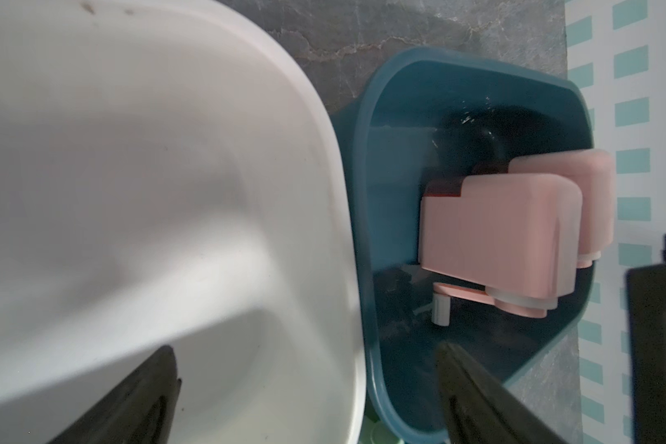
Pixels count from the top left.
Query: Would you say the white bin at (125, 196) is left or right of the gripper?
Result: left
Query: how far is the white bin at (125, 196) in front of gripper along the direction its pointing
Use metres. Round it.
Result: approximately 0.05 metres
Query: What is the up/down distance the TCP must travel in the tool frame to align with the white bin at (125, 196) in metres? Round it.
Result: 0.04 metres up
